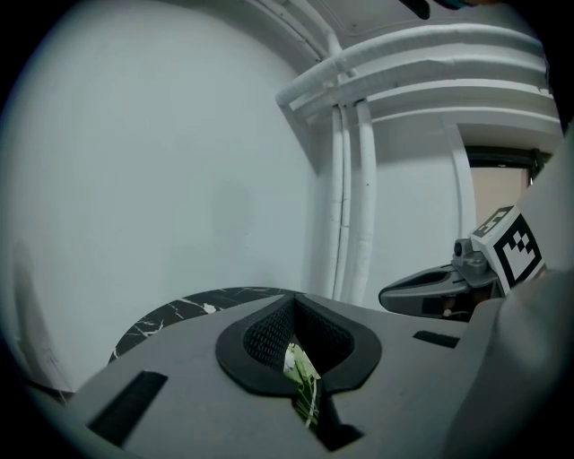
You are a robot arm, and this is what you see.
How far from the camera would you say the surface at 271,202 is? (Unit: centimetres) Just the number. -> 80.4
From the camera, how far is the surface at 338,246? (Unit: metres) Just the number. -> 0.762
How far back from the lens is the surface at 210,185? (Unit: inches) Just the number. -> 22.1
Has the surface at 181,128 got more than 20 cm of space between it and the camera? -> yes
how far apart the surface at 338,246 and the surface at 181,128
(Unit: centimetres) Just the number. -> 100.8
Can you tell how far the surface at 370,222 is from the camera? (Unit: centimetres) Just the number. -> 63.9
